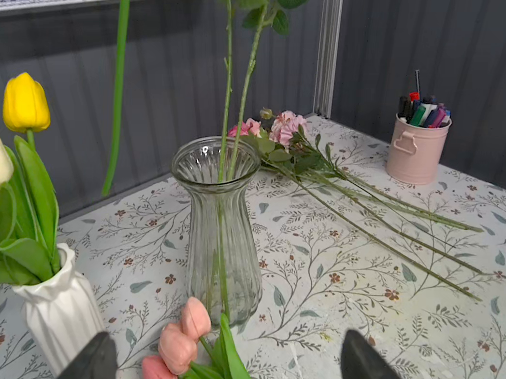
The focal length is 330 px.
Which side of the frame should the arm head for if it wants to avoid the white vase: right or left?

right

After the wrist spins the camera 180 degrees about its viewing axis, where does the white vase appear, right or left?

right

